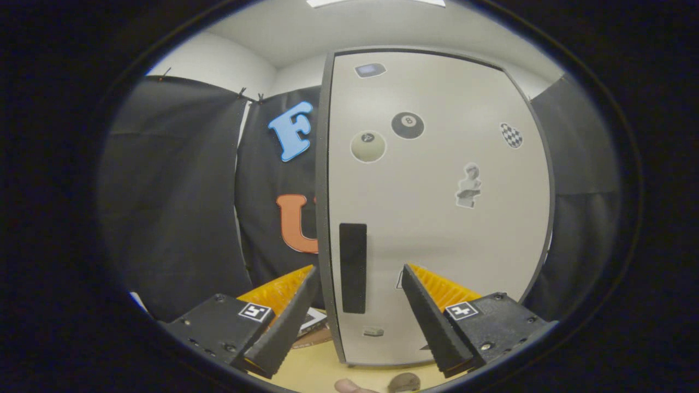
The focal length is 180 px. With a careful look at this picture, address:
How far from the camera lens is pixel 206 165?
0.667 metres

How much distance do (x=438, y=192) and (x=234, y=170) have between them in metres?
1.025

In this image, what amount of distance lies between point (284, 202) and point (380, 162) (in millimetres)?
714

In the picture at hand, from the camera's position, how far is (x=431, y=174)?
19.8 centimetres

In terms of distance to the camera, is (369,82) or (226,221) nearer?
(369,82)

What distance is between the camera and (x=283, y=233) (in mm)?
816

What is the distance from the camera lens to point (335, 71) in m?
0.219

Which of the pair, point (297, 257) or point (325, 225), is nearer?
point (325, 225)

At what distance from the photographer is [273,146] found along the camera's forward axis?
83.4 cm

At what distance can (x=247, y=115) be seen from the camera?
863 mm

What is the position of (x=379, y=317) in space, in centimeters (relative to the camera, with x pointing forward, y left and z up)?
(21.8, -3.9, -20.0)

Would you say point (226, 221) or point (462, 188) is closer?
point (462, 188)

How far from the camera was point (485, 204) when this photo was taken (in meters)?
0.183

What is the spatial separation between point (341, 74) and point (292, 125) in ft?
2.315

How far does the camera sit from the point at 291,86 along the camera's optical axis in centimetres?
127.7

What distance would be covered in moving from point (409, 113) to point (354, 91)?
0.293ft

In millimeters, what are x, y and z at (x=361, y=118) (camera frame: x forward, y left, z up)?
(212, -9, 129)

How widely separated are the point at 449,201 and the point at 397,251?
94 mm

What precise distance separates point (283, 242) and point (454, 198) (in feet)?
2.672

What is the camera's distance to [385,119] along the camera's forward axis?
20.6 centimetres

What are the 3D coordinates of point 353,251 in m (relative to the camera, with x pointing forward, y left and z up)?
(0.201, 0.001, -0.064)
